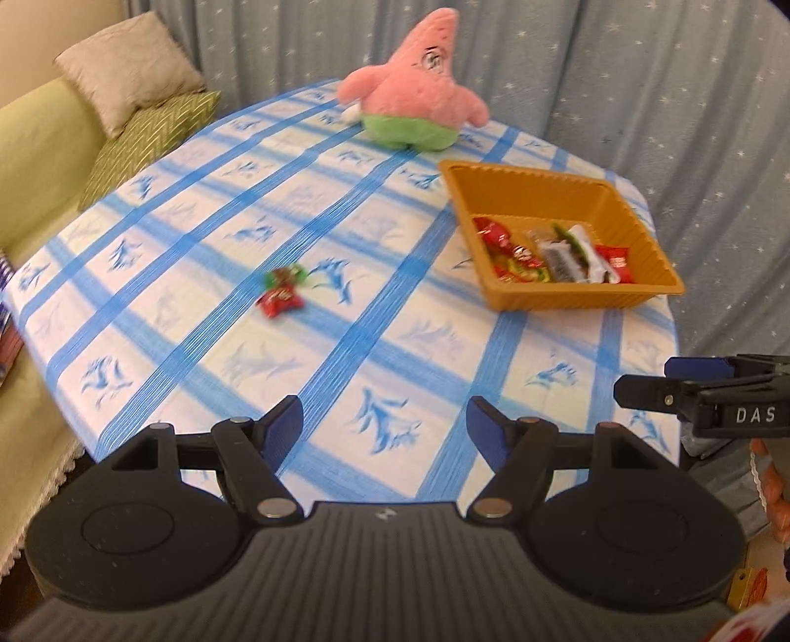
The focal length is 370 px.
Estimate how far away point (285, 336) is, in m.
0.32
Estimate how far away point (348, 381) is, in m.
0.29
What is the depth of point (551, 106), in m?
0.65
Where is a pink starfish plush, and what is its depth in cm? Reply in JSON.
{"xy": [413, 101], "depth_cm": 46.6}
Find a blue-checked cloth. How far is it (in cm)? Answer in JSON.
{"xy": [141, 322], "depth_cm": 30.2}
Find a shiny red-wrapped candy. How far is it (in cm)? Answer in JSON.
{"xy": [278, 300], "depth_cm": 32.1}
